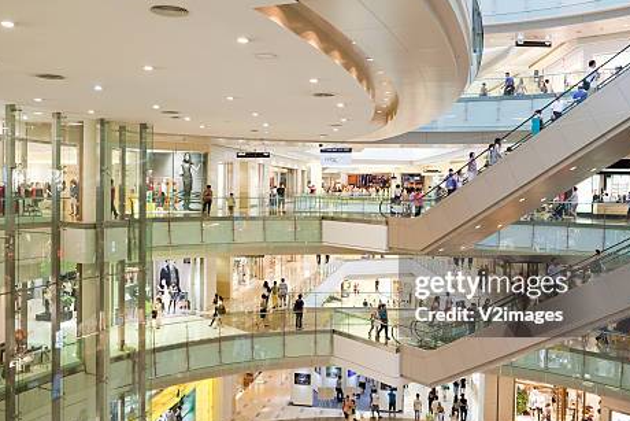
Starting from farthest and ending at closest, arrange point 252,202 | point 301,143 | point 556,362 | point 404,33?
point 301,143
point 252,202
point 556,362
point 404,33

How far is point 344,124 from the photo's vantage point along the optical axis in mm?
15653

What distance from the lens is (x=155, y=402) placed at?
21.3m

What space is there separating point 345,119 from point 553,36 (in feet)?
39.4

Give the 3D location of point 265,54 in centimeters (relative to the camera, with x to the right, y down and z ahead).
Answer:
(-58, -182, 721)

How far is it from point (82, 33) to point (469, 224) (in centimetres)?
1040

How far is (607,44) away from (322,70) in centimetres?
1796

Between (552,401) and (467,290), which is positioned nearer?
(467,290)

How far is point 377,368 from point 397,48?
41.8ft

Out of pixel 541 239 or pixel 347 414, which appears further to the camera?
pixel 347 414

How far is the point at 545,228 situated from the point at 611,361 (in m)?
3.78

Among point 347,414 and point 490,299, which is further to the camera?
point 347,414

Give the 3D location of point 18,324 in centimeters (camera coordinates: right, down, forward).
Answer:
(-619, 237, 1304)

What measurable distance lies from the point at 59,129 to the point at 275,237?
8208 millimetres

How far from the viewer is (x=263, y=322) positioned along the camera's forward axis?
1888cm

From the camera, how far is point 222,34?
6351mm

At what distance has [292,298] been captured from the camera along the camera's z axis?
2204 cm

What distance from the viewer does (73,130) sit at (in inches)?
579

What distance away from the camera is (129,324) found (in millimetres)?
16245

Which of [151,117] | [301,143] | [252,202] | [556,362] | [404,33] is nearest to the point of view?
[404,33]

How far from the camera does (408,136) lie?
74.8 feet

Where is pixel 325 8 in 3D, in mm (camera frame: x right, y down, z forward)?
(92, -1794, 5493)

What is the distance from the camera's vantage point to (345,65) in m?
8.39
